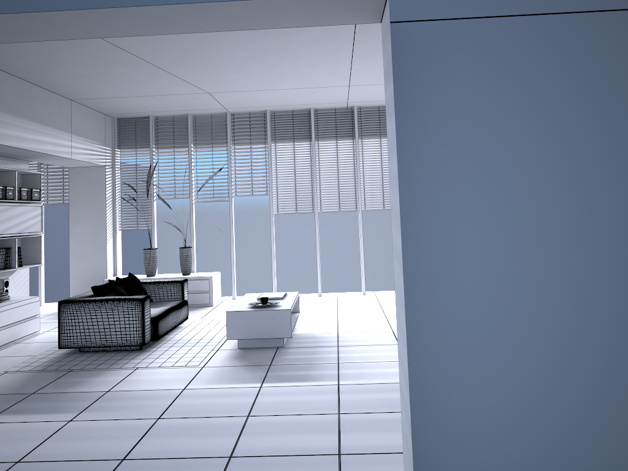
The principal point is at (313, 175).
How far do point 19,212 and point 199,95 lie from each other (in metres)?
2.75

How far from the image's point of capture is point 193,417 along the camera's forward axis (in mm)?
3600

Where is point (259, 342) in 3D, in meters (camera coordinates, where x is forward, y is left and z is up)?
(5.45, 0.55, -1.68)

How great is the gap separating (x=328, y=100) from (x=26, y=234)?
4562 millimetres

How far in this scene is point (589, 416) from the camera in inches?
95.5

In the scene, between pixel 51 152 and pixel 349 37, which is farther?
pixel 51 152

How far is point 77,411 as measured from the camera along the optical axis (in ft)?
12.5

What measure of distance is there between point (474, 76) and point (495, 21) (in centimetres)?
28

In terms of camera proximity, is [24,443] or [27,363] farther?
[27,363]

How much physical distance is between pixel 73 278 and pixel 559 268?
7.90 meters

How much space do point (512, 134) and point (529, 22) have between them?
1.76ft

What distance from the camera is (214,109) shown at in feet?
28.4

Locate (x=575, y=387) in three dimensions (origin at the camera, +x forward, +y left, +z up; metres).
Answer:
(2.44, -1.18, -0.96)

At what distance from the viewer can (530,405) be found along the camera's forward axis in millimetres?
2441

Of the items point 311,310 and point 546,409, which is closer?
point 546,409

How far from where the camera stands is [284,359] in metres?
4.98

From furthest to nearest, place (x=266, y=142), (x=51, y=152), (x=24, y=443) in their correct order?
1. (x=266, y=142)
2. (x=51, y=152)
3. (x=24, y=443)

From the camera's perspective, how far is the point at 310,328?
6.27 m

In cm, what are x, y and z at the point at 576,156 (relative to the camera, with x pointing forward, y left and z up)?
(251, -122, 9)

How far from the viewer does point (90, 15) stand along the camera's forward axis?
235 cm

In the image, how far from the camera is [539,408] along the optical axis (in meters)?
2.44

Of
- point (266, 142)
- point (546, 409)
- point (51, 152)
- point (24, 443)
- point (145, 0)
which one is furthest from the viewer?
point (266, 142)

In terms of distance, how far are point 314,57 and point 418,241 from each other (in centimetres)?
388
